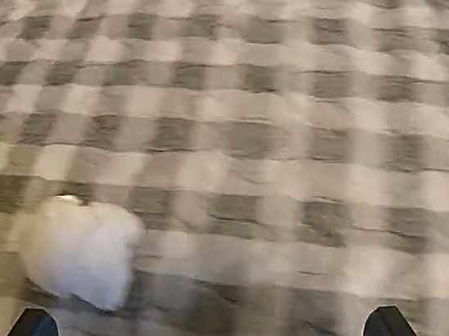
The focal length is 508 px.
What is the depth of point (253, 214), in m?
0.17
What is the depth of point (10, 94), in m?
0.22
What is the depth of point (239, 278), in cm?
15.9
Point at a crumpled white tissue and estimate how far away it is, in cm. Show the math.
Location: (82, 252)
Edge pixels: (65, 298), (88, 201)
Apparent span = sqrt((88 - 65)^2 + (298 - 201)^2) = 100 px
Real span ≈ 3.2 cm
Depth = focal length * real span / apparent span = 508 * 3.2 / 100 = 16.3 cm
